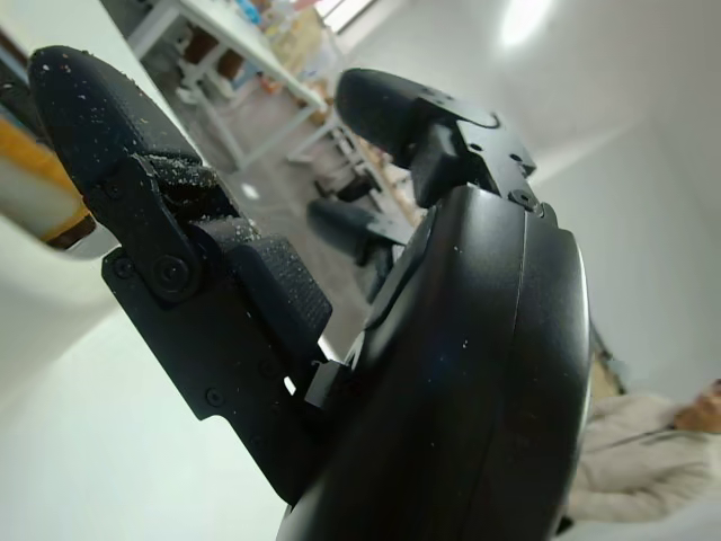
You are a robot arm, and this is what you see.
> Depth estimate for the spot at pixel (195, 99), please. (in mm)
2306 millimetres
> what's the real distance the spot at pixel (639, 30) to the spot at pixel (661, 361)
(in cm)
272.5 centimetres
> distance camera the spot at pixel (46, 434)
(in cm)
22.2 centimetres
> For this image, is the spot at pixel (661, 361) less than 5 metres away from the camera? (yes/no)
yes
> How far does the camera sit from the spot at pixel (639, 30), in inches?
99.6 inches
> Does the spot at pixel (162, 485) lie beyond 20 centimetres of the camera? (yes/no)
yes
